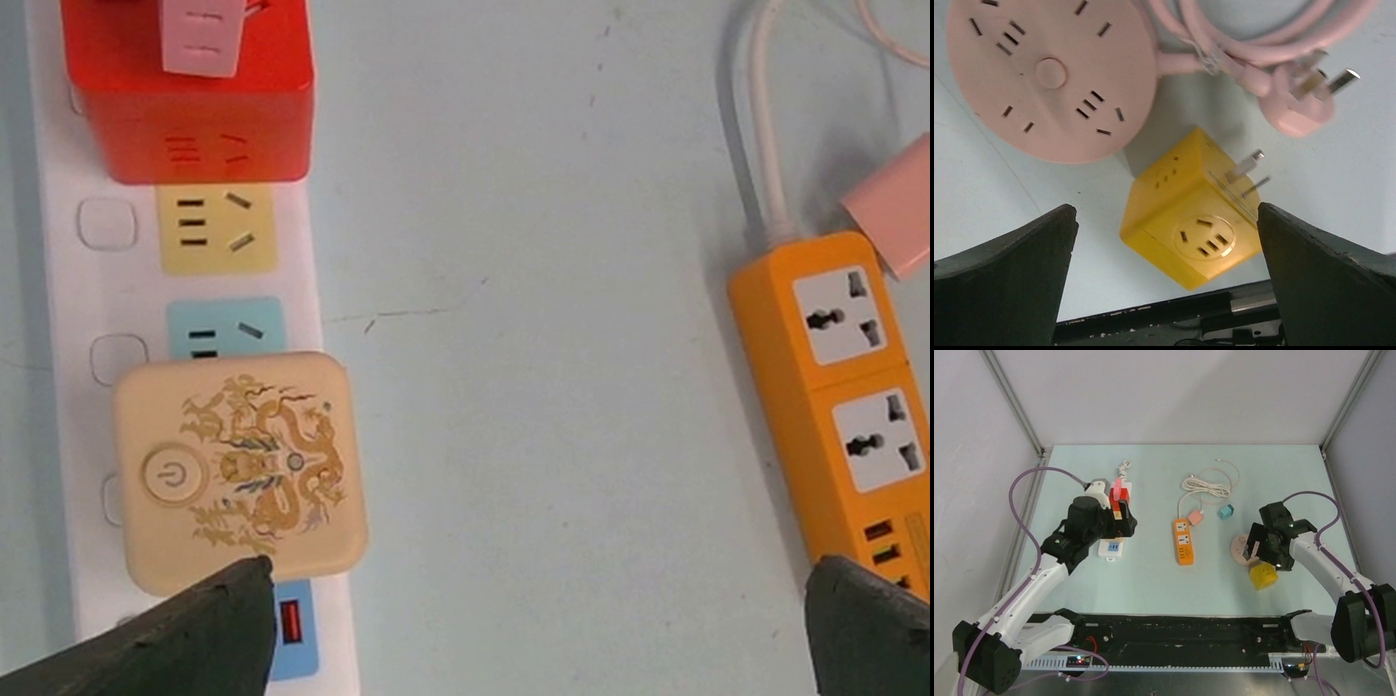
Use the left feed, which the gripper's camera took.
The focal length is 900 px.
Determine the left-right offset of the white power strip at pixel (76, 412) from the fingertips. Answer: left: 13.7 cm
Along the approach axis only, how far from the fingertips to the white power strip at pixel (76, 412)? Answer: approx. 10.0 cm
